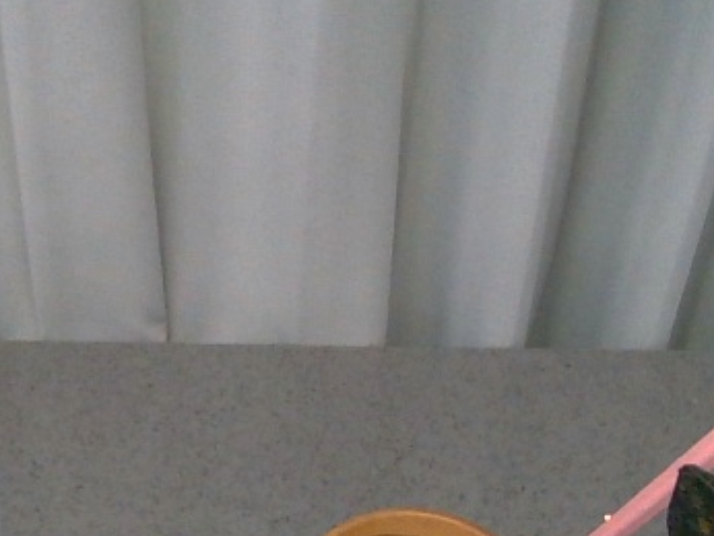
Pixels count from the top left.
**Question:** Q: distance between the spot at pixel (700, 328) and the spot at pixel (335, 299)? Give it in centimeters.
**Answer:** 30.9 cm

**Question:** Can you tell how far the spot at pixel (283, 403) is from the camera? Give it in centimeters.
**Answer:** 56.5 cm

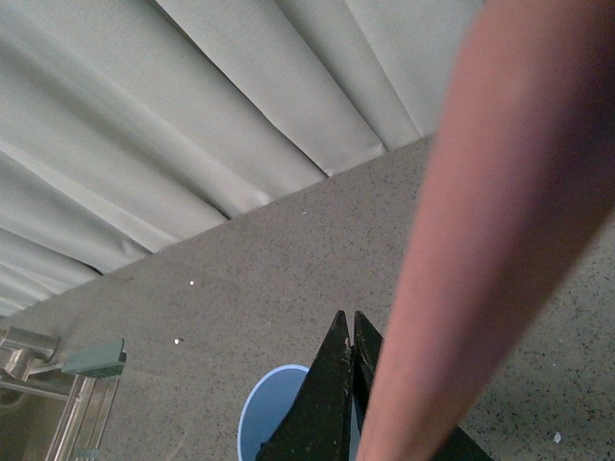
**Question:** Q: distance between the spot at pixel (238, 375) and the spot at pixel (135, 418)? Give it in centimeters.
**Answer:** 18.4 cm

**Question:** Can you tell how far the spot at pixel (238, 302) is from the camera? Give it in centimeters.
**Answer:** 47.3 cm

